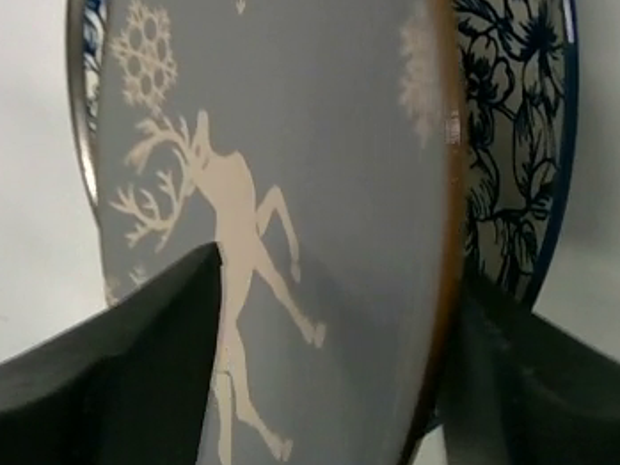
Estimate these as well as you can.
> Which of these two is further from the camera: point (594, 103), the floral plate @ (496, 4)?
point (594, 103)
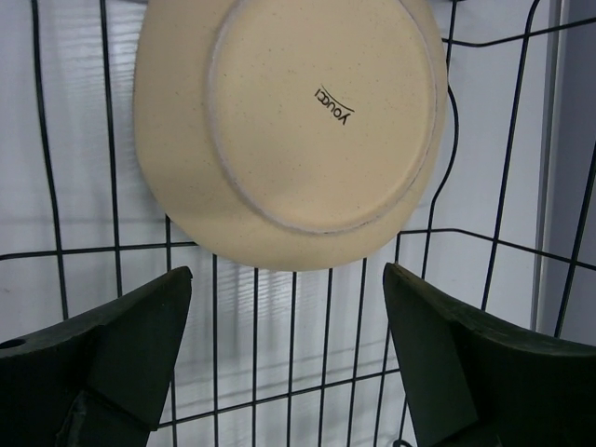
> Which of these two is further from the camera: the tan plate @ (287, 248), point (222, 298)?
point (222, 298)
